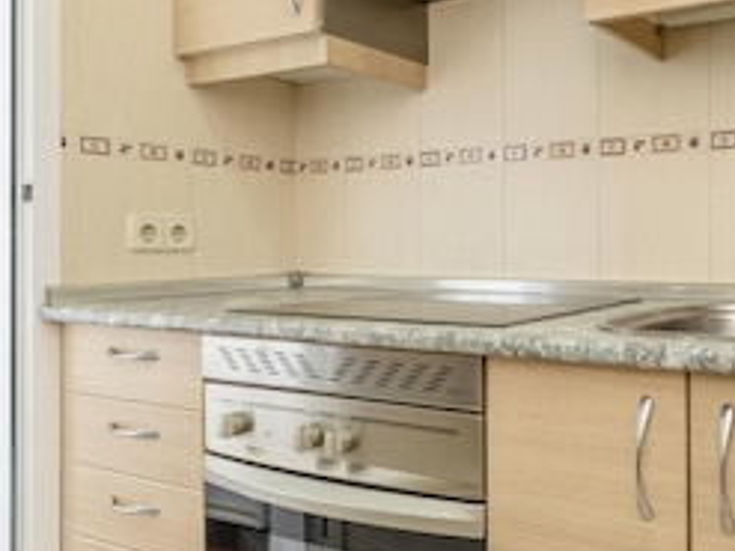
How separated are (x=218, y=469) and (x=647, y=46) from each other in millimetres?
1130

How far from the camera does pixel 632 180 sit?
150 centimetres

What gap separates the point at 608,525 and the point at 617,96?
0.97 meters

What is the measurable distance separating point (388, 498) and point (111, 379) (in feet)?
2.39

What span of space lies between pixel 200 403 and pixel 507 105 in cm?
90

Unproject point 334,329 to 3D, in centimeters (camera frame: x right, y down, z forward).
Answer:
(-3, 8, 122)

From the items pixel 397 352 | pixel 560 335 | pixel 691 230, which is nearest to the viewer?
pixel 560 335

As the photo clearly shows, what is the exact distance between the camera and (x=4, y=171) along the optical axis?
1787 millimetres

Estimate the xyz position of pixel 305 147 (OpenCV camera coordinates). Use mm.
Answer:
(-147, -365, 2214)

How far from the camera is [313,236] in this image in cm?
219

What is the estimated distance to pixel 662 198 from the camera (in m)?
1.46

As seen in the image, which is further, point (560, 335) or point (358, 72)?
point (358, 72)

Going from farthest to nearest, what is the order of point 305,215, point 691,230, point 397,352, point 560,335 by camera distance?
1. point 305,215
2. point 691,230
3. point 397,352
4. point 560,335

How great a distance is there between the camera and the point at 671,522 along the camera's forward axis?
0.85 metres

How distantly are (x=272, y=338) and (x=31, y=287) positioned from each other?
0.67m

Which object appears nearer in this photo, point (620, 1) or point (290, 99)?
point (620, 1)

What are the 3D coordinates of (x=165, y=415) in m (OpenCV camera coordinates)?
(-0.34, 0.25, 1.56)

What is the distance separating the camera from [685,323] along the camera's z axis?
1215 millimetres

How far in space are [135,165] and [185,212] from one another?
0.16m

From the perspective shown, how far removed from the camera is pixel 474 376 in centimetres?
105

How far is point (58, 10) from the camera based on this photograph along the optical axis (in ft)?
5.84

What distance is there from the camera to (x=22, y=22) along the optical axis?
1768 millimetres

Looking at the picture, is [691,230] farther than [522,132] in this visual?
No
